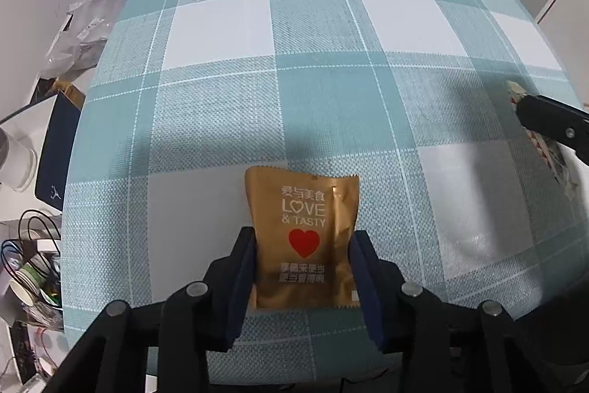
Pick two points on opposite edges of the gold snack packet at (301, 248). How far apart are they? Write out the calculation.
Real span ≈ 5.8 cm
Edges: (301, 172), (301, 307)
Span in the image = 307 - 172 = 135 px
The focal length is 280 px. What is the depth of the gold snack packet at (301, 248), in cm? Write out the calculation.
Depth = focal length * real span / span in the image = 280 * 5.8 / 135 = 12.0 cm
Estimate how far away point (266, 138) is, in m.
0.14
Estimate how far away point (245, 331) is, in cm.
10.9
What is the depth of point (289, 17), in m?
0.17
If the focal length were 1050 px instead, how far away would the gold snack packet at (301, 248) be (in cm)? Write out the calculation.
Depth = focal length * real span / span in the image = 1050 * 5.8 / 135 = 45.1 cm
